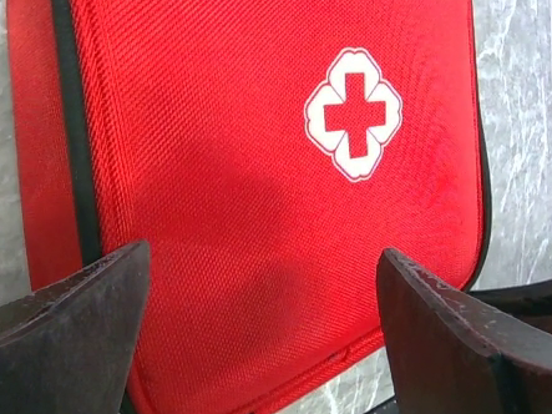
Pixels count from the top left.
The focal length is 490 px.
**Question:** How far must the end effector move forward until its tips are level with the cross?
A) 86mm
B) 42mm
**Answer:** A

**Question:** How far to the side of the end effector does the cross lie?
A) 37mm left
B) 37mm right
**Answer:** B

